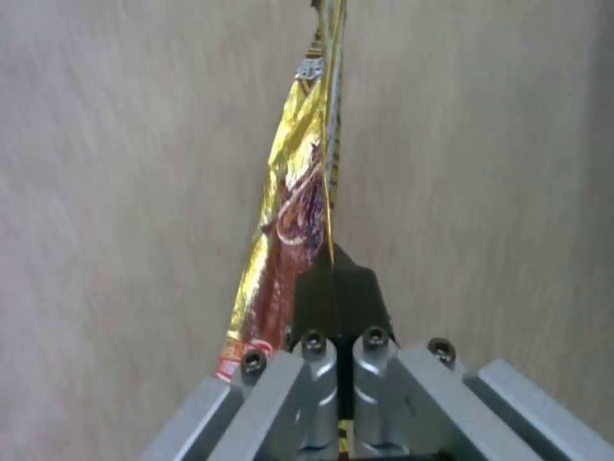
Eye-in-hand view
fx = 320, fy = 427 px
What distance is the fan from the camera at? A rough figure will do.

not in the image

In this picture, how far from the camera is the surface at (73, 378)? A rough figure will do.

0.14 metres

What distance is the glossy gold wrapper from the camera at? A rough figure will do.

0.16 metres

